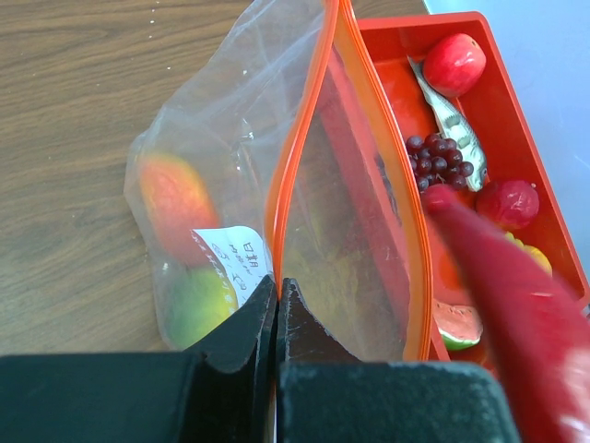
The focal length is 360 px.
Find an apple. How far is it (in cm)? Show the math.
Pixel: (454, 65)
Endpoints: (435, 44), (475, 84)
Span in pixels = sqrt((475 - 435)**2 + (84 - 44)**2) = 57 px
True span ~ 7.8 cm
Distance from the camera = focal length * true span / span in pixels = 360 * 7.8 / 57 = 49.3 cm
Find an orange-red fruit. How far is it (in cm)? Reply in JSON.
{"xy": [171, 198], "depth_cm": 24.3}
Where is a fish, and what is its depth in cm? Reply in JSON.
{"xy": [452, 115], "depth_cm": 50.0}
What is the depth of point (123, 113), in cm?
36.1
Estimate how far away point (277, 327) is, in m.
0.09
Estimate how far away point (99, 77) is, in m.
0.36
